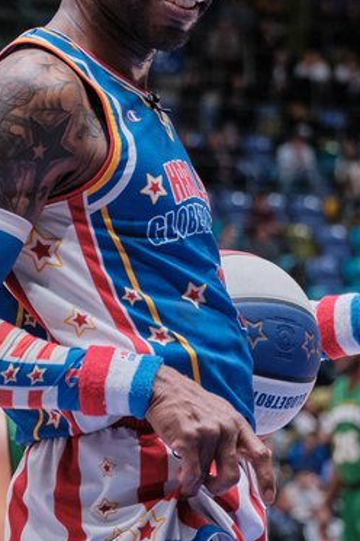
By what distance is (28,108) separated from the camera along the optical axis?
2.54 meters

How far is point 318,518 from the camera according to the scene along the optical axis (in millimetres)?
15217

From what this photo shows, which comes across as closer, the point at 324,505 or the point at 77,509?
the point at 77,509

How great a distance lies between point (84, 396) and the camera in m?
2.41

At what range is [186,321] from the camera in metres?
2.60

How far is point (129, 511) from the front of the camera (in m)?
2.51

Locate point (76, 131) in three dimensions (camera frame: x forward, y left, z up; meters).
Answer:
(2.56, 0.14, 0.19)

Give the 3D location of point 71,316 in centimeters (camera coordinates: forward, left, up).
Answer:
(260, 15, -6)

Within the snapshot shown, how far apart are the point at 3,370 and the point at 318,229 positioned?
1814cm

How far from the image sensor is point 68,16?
278 centimetres

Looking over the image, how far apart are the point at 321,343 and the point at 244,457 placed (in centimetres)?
80

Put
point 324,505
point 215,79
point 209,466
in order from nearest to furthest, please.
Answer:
point 209,466 → point 324,505 → point 215,79

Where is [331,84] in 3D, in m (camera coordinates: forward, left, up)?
(23.84, -1.89, 2.32)

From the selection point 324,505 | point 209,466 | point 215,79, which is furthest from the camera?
point 215,79

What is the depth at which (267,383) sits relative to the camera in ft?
10.1

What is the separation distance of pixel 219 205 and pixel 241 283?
54.6 feet

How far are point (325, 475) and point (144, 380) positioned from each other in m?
14.3

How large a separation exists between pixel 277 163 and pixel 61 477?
19492 millimetres

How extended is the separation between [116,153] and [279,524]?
491 inches

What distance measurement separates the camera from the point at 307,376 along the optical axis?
10.1 ft

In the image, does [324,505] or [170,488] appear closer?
[170,488]

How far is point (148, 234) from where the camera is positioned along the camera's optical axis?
2.61 m

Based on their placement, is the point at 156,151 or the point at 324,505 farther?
the point at 324,505
